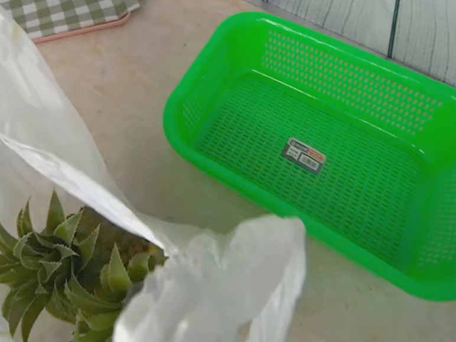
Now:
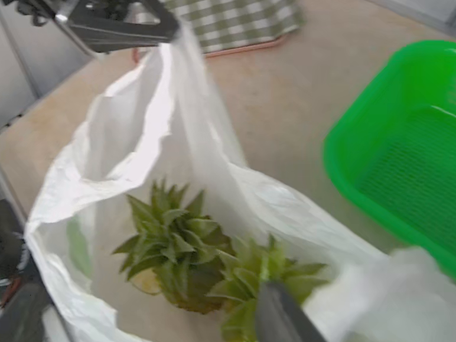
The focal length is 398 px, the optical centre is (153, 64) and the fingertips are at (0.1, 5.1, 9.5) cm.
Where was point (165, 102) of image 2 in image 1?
out of view
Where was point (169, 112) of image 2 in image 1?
out of view
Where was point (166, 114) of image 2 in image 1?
out of view
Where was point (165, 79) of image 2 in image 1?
out of view
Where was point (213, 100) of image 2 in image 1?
[37, 77]
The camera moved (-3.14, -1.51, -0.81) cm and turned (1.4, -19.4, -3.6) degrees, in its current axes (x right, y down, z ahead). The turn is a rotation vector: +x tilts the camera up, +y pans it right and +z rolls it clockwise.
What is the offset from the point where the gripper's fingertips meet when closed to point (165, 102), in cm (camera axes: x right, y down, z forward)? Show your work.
Same point in image 1: out of view, so can't triangulate
Depth ≈ 29.1 cm
Right of the camera ≈ 0.9 cm
Down from the camera ≈ 2.6 cm
Offset = (right, down, depth) − fingertips = (0.9, 2.6, 29.1) − (0.1, 5.1, 9.5) = (0.8, -2.5, 19.6) cm
Between the fingers? no
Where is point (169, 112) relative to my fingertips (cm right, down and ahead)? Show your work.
Same point in image 1: out of view, so can't triangulate
Depth ≈ 29.1 cm
Right of the camera ≈ 1.2 cm
Down from the camera ≈ 3.3 cm
Offset = (right, down, depth) − fingertips = (1.2, 3.3, 29.1) − (0.1, 5.1, 9.5) = (1.1, -1.8, 19.6) cm
Between the fingers? no
